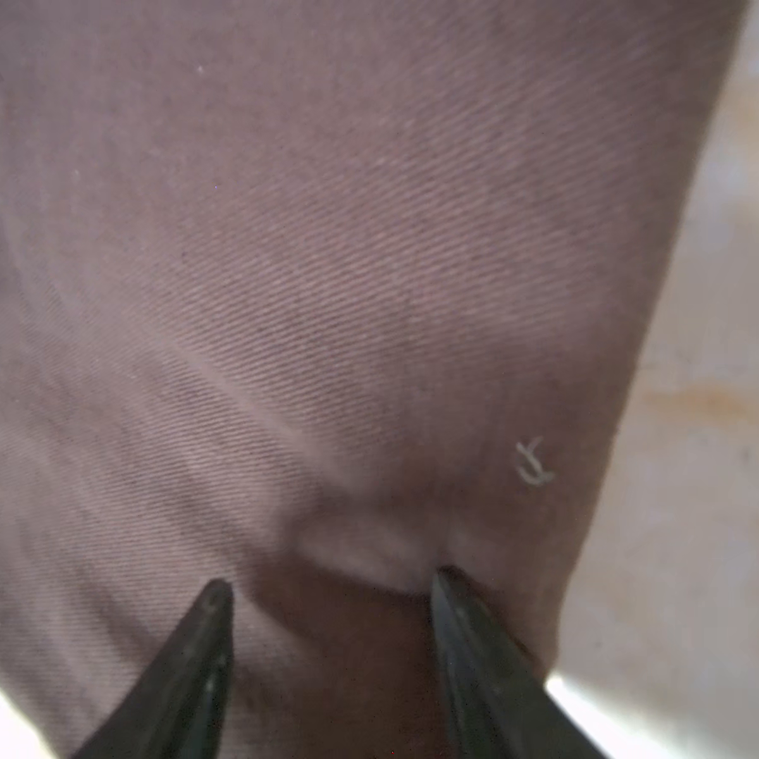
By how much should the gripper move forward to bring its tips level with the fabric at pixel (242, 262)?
0.029 m in the pointing direction.
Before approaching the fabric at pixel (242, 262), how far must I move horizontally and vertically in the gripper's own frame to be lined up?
You'd move 0.018 m to the left and 0.067 m up.
